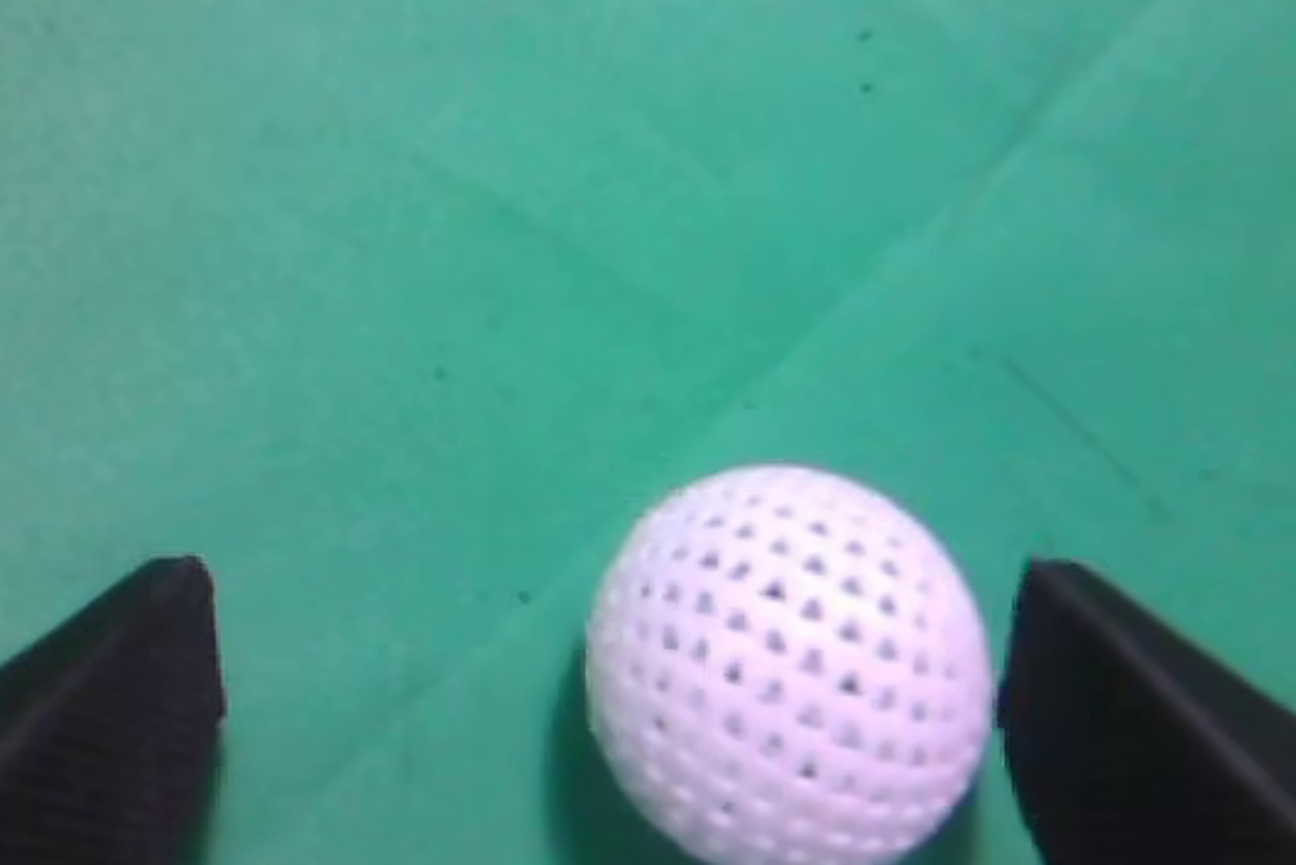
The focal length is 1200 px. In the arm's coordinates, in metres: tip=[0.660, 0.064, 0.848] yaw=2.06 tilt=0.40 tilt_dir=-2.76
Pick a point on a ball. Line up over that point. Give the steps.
Ball: pixel (790, 672)
Spot straight below the gripper: (622, 651)
Gap right in the image ≈ 0.013 m
Gap up in the image ≈ 0.001 m
Image right, in the arm's axes = (cos(yaw), sin(yaw)) = (cos(2.06), sin(2.06)) = (-0.470, 0.883)
Image up, in the arm's axes = (-sin(yaw), cos(yaw)) = (-0.883, -0.470)
Move = gap right × image right + gap up × image up = 0.013 × (-0.470, 0.883) + 0.001 × (-0.883, -0.470) = (-0.007, 0.011) m
Target = tip + move = (0.660, 0.064) + (-0.007, 0.011) = (0.653, 0.075) m
Distance to move = √((-0.007)² + 0.011²) = 0.013 m
Lined up to begin with (within 0.02 m)? 0.013 < 0.02, so yes
